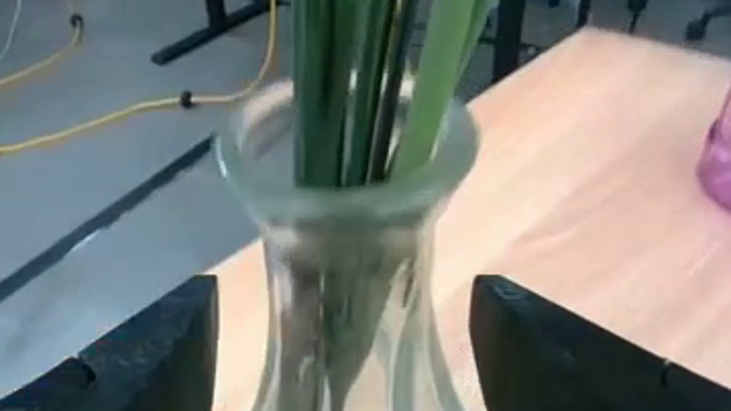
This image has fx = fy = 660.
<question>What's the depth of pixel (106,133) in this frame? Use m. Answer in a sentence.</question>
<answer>From the lens, pixel (106,133) is about 2.38 meters away.</answer>
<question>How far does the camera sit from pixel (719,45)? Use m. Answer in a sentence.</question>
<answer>Relative to the camera, pixel (719,45) sits at a depth of 2.47 meters.</answer>
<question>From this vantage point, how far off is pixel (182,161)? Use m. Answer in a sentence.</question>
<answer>Pixel (182,161) appears at a camera distance of 2.21 meters.</answer>
